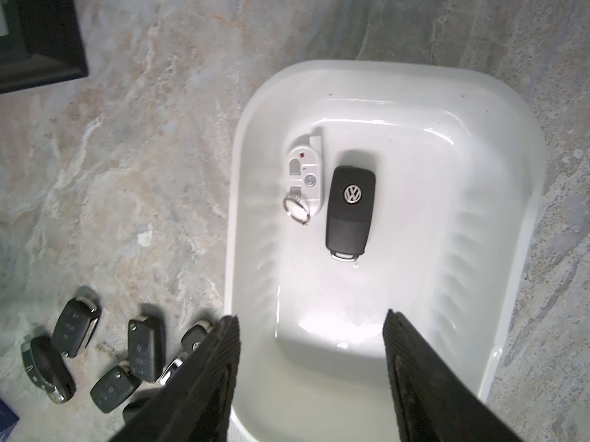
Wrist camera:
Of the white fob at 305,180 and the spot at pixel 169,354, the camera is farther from the spot at pixel 169,354.
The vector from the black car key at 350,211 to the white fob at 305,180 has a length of 0.043 meters.
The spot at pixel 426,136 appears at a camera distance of 0.179 meters.
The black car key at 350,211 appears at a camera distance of 0.186 meters.
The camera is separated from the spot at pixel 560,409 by 0.183 meters.
